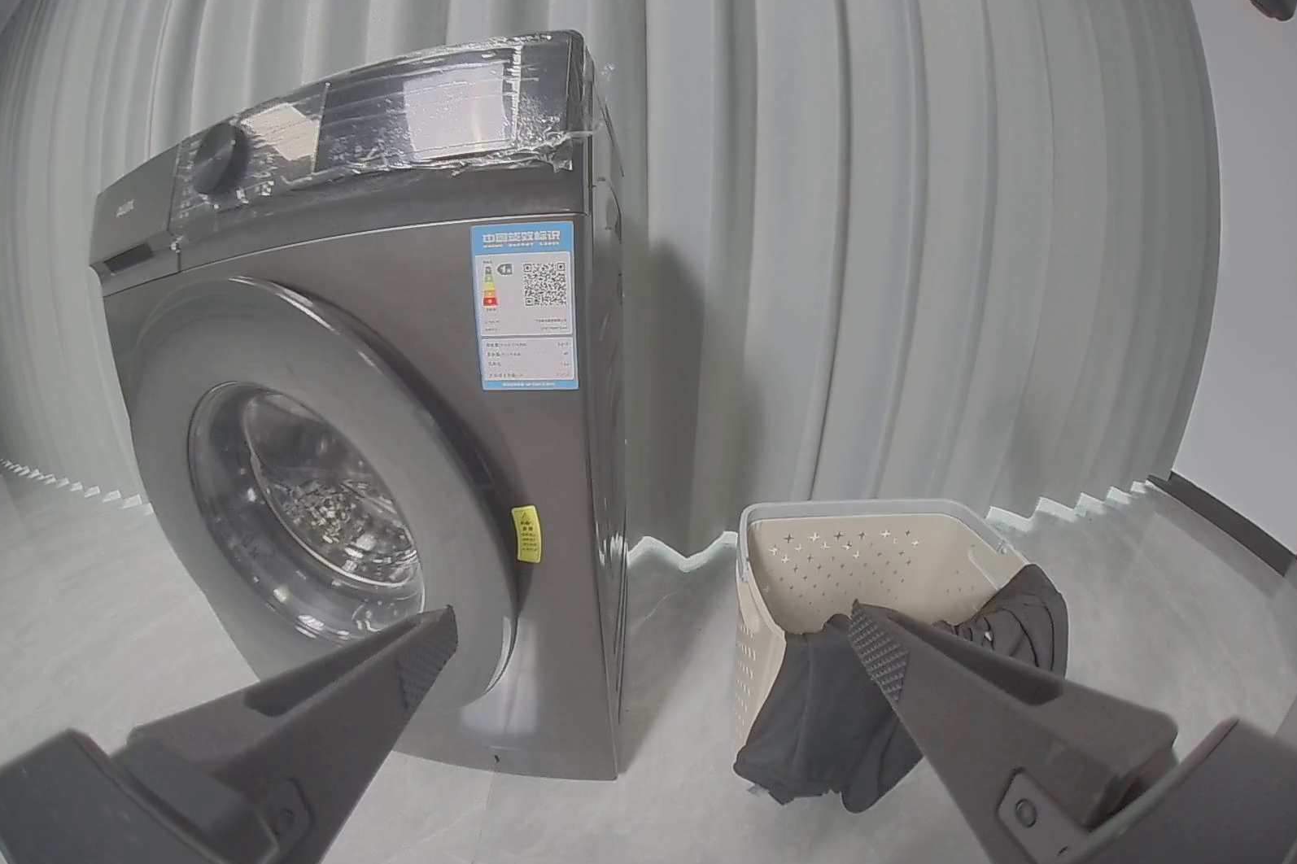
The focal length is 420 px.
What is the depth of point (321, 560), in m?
0.433
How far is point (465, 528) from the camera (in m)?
0.273
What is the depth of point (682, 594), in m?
0.867
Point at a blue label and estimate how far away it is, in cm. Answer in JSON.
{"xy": [525, 307], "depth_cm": 26.2}
